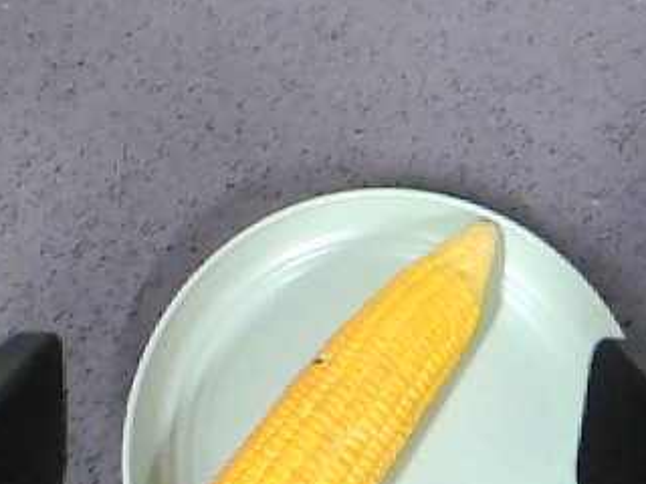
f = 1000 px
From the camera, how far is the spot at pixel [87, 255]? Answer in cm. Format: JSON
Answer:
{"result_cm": 43.3}
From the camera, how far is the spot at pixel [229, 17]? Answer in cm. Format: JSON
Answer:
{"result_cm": 48.2}
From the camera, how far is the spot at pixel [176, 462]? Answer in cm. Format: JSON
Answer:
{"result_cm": 38.7}
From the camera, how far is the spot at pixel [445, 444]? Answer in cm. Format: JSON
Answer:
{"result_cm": 38.9}
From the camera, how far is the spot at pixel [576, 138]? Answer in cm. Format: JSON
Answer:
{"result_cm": 44.7}
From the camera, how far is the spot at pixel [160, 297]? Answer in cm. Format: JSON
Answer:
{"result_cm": 42.5}
